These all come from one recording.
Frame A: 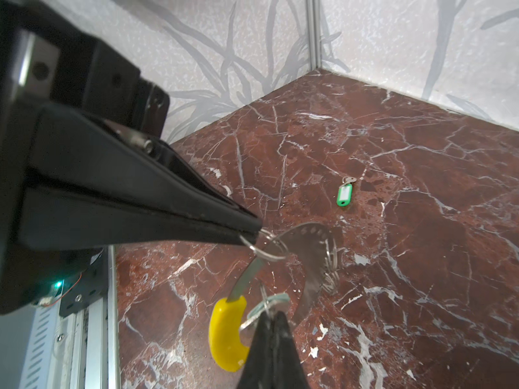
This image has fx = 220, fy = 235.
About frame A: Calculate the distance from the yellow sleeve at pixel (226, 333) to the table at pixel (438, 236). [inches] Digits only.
12
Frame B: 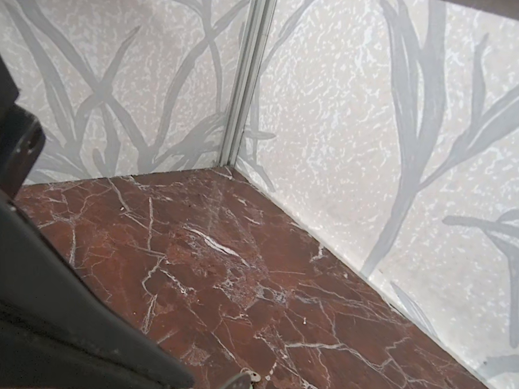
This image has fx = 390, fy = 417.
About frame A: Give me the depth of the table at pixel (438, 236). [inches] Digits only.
11
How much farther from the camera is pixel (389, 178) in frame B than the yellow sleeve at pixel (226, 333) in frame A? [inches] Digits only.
20
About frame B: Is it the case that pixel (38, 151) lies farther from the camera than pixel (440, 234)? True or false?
False.
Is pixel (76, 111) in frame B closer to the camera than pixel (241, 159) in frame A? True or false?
False.
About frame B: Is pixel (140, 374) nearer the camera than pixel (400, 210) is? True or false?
True.
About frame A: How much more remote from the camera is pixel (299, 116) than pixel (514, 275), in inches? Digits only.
13
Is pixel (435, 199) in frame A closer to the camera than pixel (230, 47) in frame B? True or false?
True.
